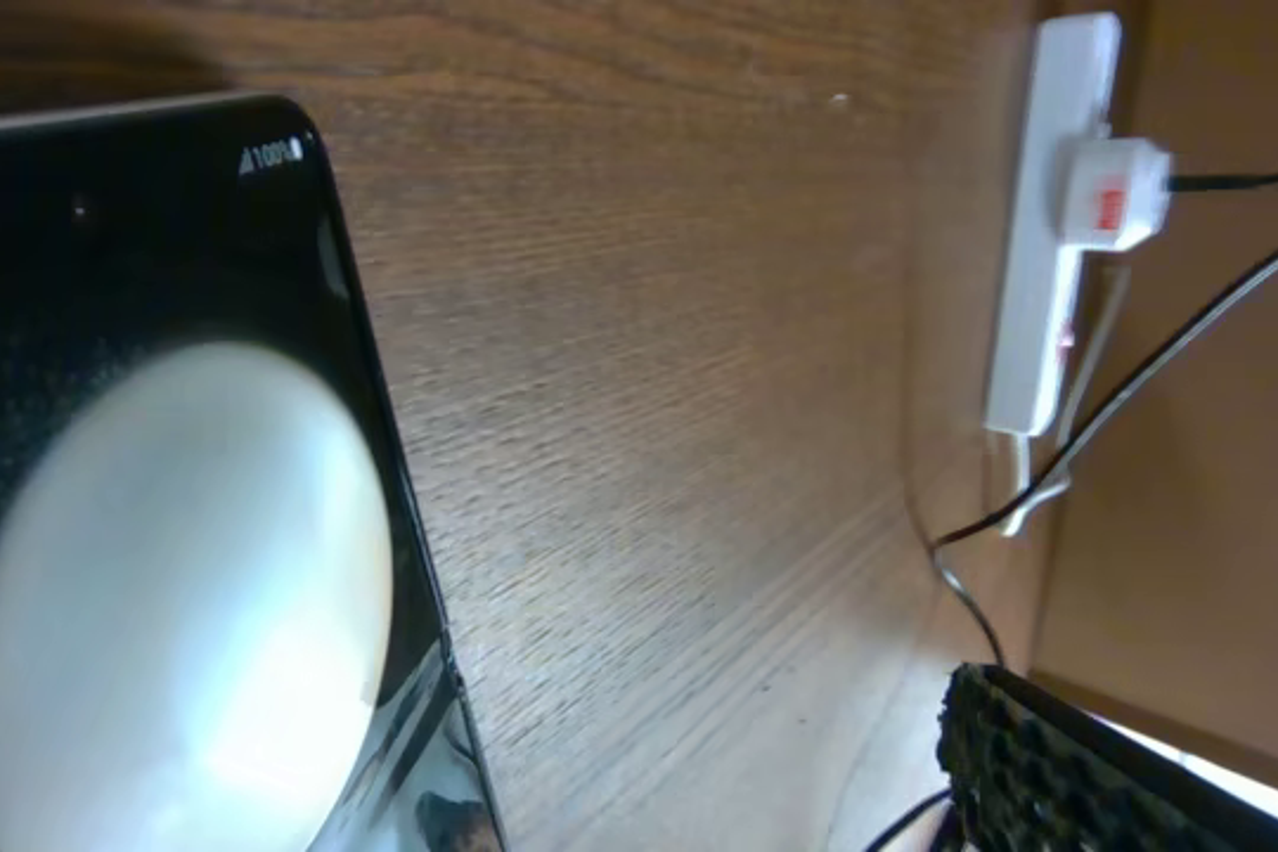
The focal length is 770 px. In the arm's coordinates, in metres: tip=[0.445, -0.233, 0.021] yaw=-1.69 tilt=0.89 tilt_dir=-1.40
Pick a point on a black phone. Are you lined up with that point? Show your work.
Black phone: at (72, 240)
Spot straight below the gripper: (403, 603)
Offset right in the picture: about -0.043 m
Offset up in the picture: about 0.055 m
Picture right, in the arm's axes = (cos(yaw), sin(yaw)) = (cos(-1.69), sin(-1.69)) = (-0.119, -0.993)
Picture up, in the arm's axes = (-sin(yaw), cos(yaw)) = (0.993, -0.119)
Move = offset right * picture right + offset up * picture up = -0.043 * (-0.119, -0.993) + 0.055 * (0.993, -0.119) = (0.060, 0.036) m
New position = tip + move = (0.445, -0.233) + (0.060, 0.036) = (0.505, -0.197) m
Length of the move = sqrt(0.060^2 + 0.036^2) = 0.070 m
Lined up (within 0.02 m)? 0.070 >= 0.02, so no
